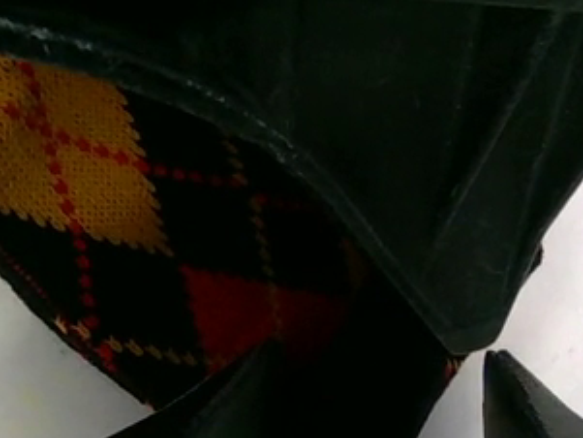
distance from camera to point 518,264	13.6 cm
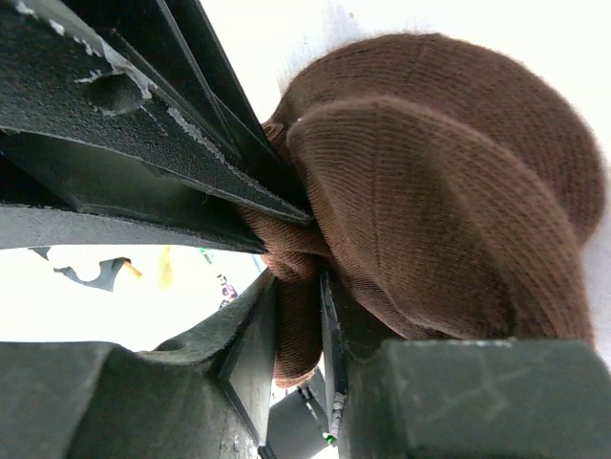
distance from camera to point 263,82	14.5 cm
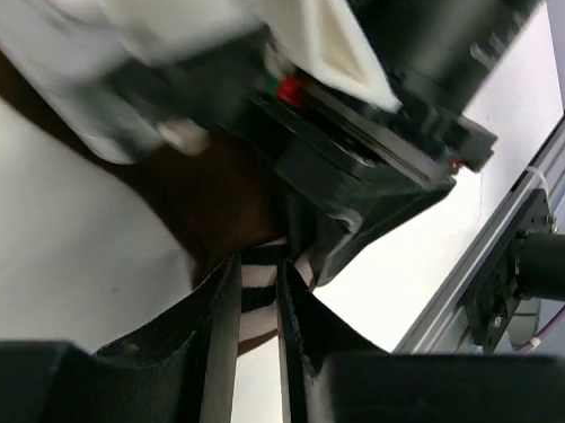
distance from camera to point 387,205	17.7 cm
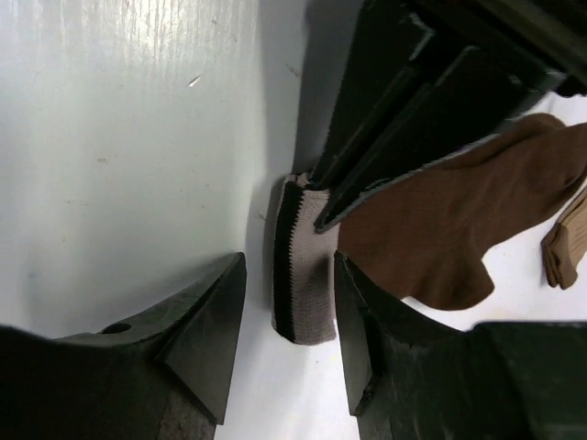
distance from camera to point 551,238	33.4 cm
